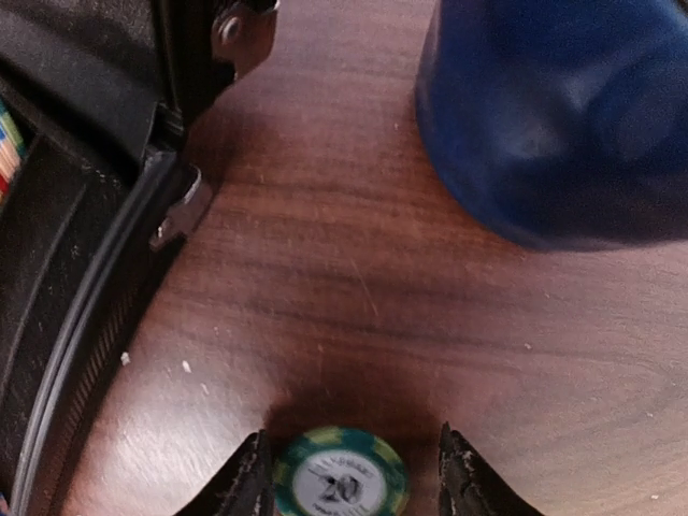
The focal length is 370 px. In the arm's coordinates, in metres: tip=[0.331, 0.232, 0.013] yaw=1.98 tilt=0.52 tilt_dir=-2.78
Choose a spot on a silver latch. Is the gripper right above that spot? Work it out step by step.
Silver latch: at (242, 29)
Where the gripper would land: (355, 449)
Error right in the picture ≈ -0.021 m
Error up in the picture ≈ 0.094 m
Picture right, in the arm's axes = (cos(yaw), sin(yaw)) = (cos(1.98), sin(1.98)) = (-0.398, 0.917)
Picture up, in the arm's axes = (-sin(yaw), cos(yaw)) = (-0.917, -0.398)
Move = error right · picture right + error up · picture up = -0.021 · (-0.398, 0.917) + 0.094 · (-0.917, -0.398) = (-0.078, -0.057) m
Goal = tip + move = (0.331, 0.232) + (-0.078, -0.057) = (0.253, 0.175) m
Length of the move = √((-0.078)² + (-0.057)²) = 0.097 m
Lined up (within 0.02 m)? 0.097 ≥ 0.02, so no
